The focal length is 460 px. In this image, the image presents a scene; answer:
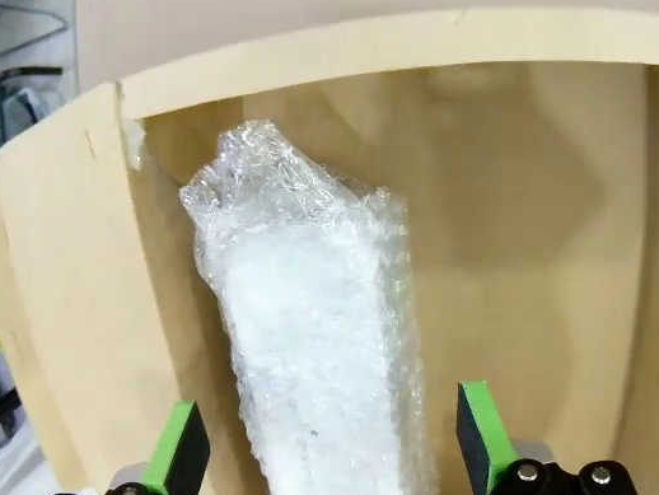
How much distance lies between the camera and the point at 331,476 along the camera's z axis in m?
0.151

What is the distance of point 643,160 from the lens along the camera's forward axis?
0.543 ft

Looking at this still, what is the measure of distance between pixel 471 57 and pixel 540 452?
0.100m

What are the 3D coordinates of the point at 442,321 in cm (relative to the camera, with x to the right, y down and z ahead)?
(5.2, 3.3, 20.6)

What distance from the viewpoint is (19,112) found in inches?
44.20

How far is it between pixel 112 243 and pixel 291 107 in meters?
0.097

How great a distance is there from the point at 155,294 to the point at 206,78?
0.222 ft

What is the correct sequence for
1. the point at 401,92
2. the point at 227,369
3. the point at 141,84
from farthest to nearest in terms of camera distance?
the point at 401,92, the point at 227,369, the point at 141,84

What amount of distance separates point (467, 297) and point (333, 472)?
0.097 metres

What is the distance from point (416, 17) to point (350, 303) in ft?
0.262

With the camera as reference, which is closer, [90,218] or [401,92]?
[90,218]

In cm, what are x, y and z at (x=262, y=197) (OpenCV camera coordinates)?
(-1.8, -1.3, 12.2)

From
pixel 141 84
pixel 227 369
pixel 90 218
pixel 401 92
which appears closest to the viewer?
pixel 141 84

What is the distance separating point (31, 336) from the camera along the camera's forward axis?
0.240m

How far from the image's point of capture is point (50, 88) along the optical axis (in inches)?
47.66

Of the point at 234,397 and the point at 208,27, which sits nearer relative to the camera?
the point at 234,397

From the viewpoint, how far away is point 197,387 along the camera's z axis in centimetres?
15.1

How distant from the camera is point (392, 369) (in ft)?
0.465

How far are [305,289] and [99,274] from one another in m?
0.074

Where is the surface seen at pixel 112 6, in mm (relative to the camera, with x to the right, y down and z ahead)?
(-113, -129, 203)

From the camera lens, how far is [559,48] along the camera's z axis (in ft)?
0.291

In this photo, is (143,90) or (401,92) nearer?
(143,90)

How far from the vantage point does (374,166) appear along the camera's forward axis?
19.4 centimetres
